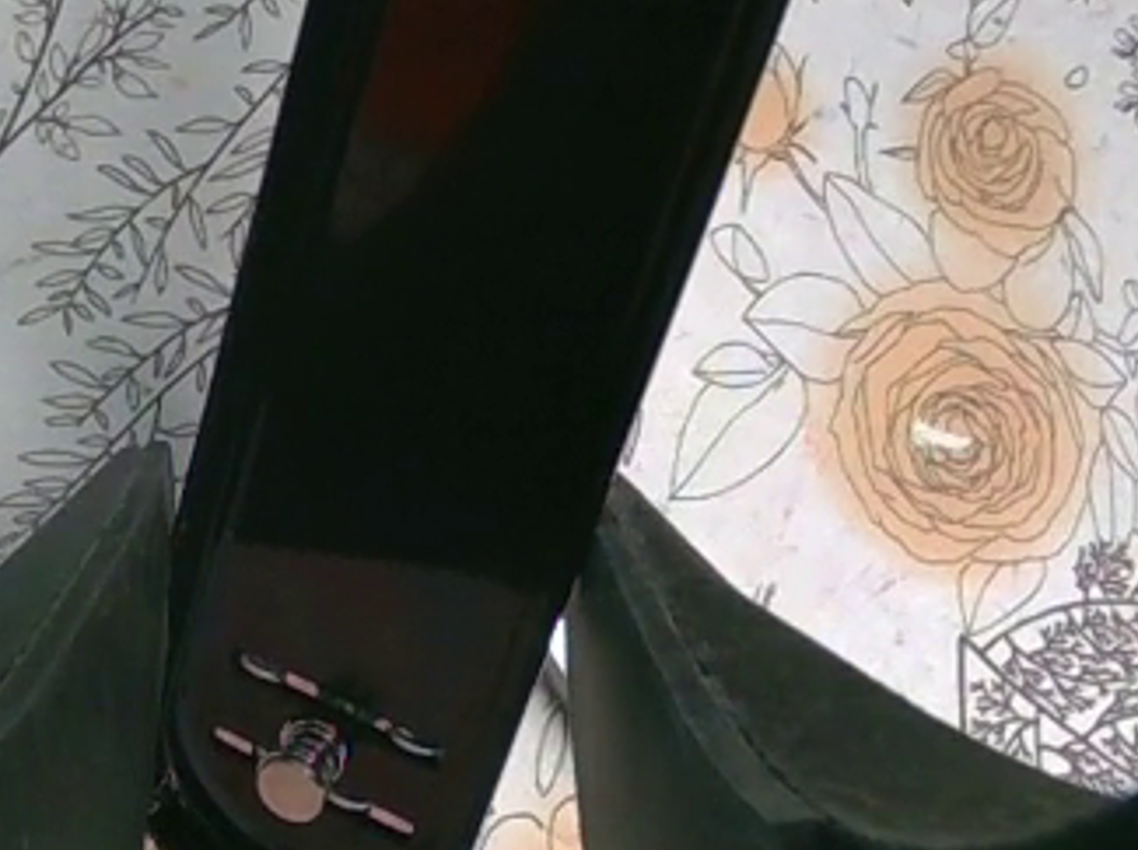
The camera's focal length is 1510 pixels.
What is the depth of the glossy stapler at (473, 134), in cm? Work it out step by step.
Real size ≈ 3.2 cm
Edge pixels: (292, 69), (704, 217)
Size in the image = √((704 − 292)² + (217 − 69)²) = 438 px
Distance from the camera = focal length × real size / size in the image = 1510 × 3.2 / 438 = 11.0 cm
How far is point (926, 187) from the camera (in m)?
0.219
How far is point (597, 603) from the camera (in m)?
0.113
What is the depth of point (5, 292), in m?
0.190
